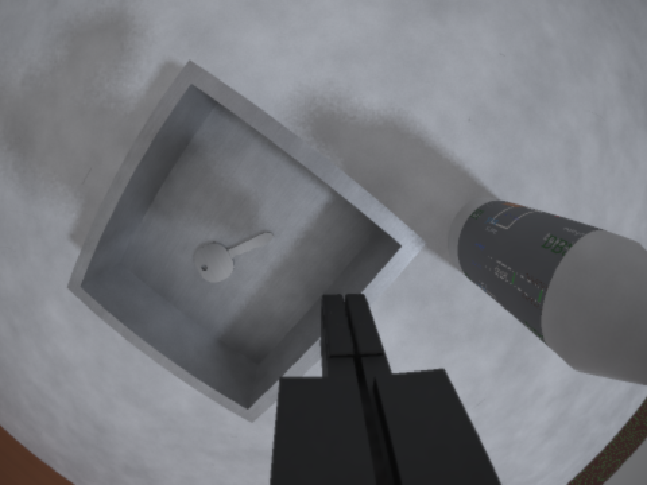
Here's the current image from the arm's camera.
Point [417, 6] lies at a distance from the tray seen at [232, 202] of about 16.2 centimeters.
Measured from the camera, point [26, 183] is 16.2 centimeters away.
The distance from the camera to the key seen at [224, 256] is 17.6 centimeters.
